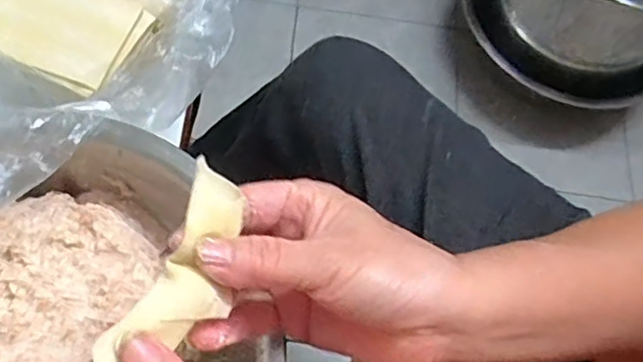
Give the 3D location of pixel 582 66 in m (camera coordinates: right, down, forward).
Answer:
(0.428, -0.192, 1.103)

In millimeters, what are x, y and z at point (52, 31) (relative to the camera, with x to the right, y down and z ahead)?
(-190, -105, 426)

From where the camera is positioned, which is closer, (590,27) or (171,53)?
(171,53)

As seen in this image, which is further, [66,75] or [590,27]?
[590,27]

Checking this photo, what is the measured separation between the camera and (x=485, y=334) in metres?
0.290

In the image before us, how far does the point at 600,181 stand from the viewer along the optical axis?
1182mm

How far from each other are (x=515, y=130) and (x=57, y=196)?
955 millimetres

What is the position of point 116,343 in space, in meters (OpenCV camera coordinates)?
(-0.076, 0.060, 0.233)

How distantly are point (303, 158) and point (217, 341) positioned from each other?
27.0 centimetres

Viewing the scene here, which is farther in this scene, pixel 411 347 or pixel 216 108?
pixel 216 108

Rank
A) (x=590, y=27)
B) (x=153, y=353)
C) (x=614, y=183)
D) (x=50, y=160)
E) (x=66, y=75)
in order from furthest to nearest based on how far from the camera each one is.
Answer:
(x=614, y=183), (x=590, y=27), (x=66, y=75), (x=50, y=160), (x=153, y=353)

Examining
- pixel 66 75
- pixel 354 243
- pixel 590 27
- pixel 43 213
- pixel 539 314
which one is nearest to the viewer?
pixel 354 243

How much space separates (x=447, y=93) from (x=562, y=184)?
25.8cm

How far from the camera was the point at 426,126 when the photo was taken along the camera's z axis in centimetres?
51.8

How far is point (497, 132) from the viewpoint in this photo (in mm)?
1188

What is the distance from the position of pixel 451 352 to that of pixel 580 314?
71 mm

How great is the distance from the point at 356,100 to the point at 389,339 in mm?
281

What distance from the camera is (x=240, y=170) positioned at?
0.600 meters

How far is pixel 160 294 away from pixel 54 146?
0.442 ft

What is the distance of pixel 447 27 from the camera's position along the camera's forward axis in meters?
1.233

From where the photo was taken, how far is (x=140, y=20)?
451mm

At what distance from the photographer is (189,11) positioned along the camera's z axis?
47.5cm

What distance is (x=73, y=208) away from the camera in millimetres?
389
